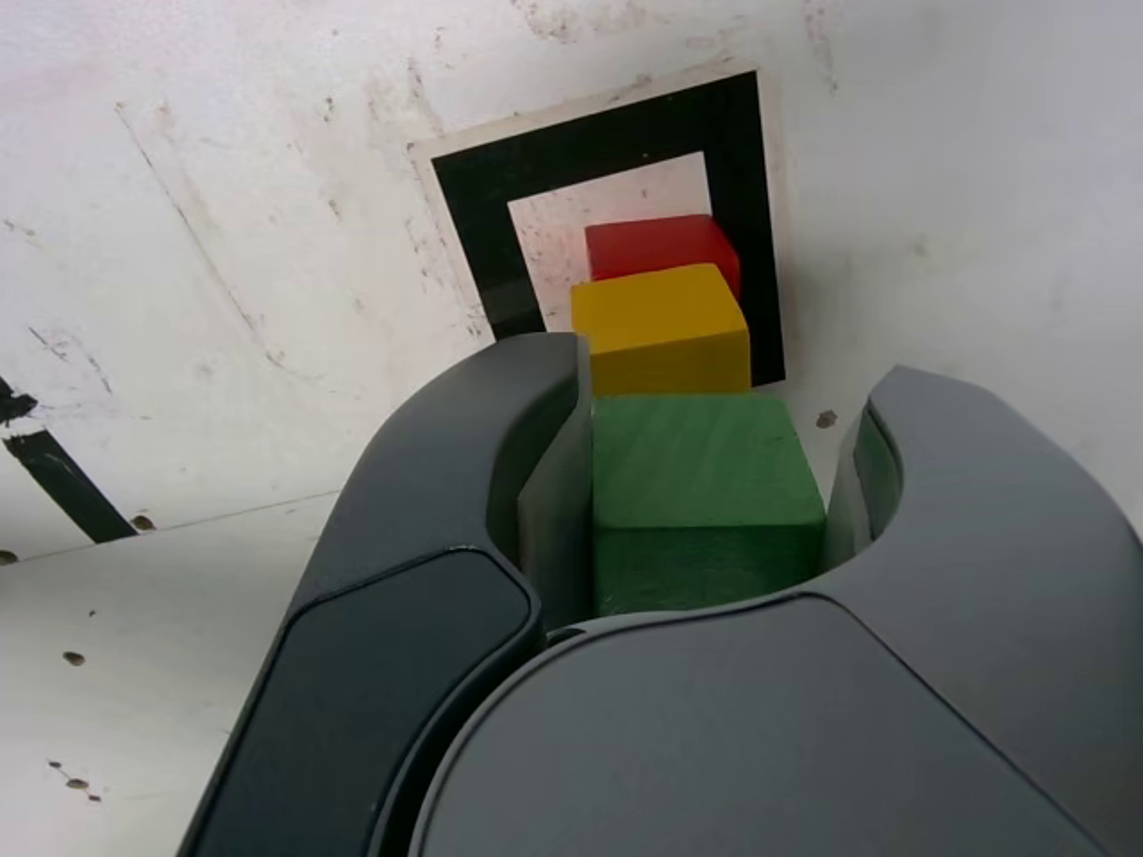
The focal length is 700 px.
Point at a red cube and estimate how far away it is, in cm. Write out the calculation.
Position in the image: (672, 241)
Edges: (586, 238), (737, 259)
Apparent size = sqrt((737 - 586)^2 + (259 - 238)^2) = 152 px
Actual size: about 4.8 cm
Distance from the camera = focal length * actual size / apparent size = 700 * 4.8 / 152 = 22.1 cm
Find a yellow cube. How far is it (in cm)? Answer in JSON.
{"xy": [649, 352], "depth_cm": 16.4}
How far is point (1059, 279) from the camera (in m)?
0.239
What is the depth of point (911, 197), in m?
0.221
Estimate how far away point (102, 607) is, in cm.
31.4
